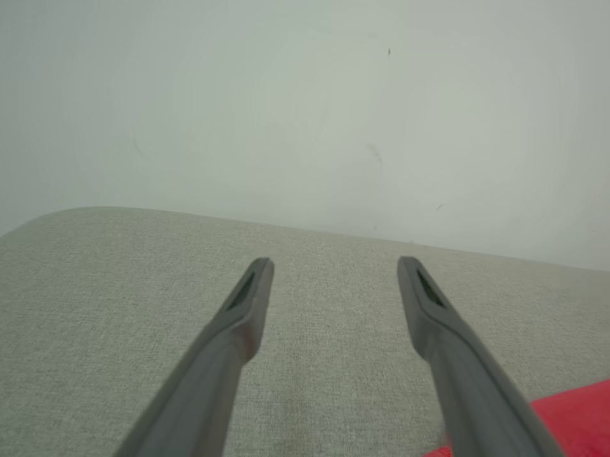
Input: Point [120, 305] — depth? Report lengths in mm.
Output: ~253mm
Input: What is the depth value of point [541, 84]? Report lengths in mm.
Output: ~528mm
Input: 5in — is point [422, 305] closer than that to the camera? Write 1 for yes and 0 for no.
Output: 1
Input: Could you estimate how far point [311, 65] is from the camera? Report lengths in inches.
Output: ~20.6in
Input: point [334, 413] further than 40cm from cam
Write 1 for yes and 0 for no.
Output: 0
